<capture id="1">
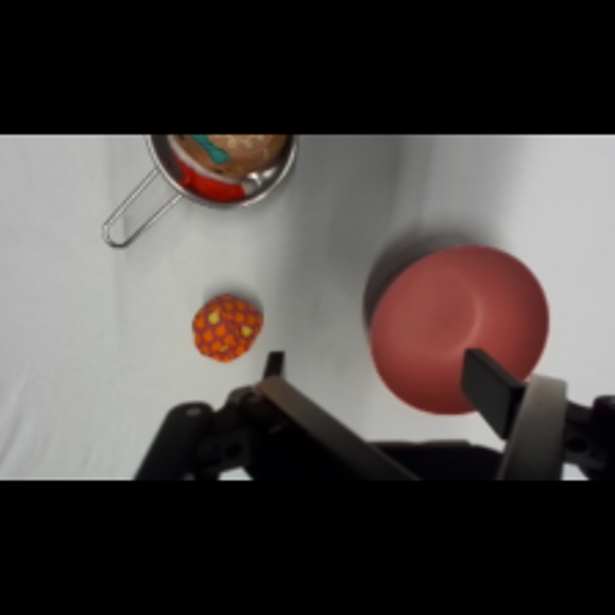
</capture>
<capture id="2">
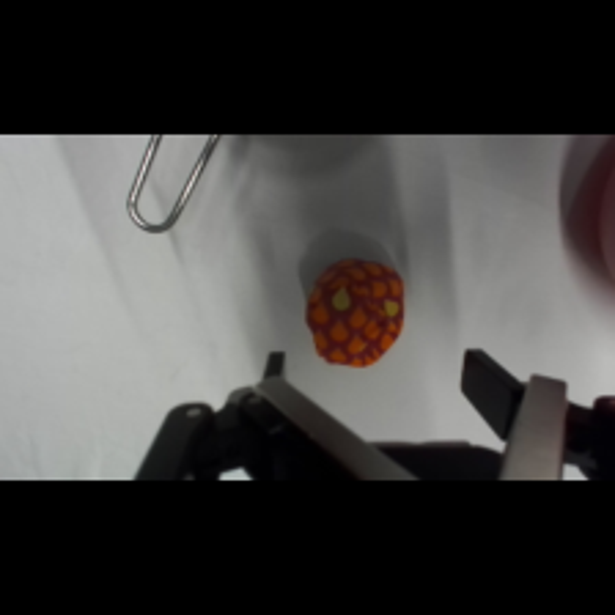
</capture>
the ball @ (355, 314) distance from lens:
19.2 cm
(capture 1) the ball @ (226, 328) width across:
6.4 cm
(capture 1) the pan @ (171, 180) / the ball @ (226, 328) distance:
14.5 cm
